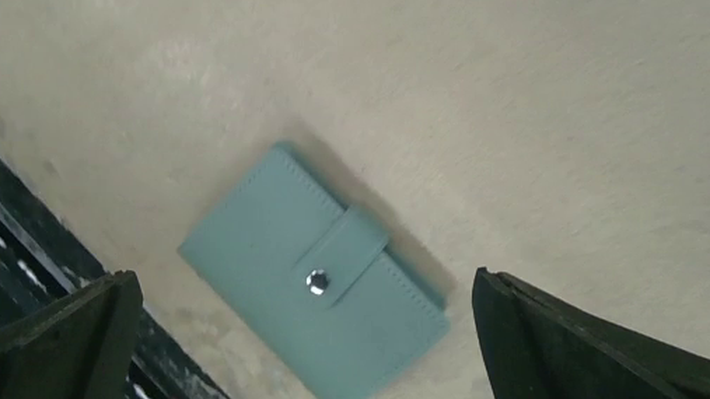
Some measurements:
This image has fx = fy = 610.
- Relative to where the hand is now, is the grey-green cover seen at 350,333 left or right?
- right
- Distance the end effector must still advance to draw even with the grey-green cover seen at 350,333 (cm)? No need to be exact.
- 6 centimeters
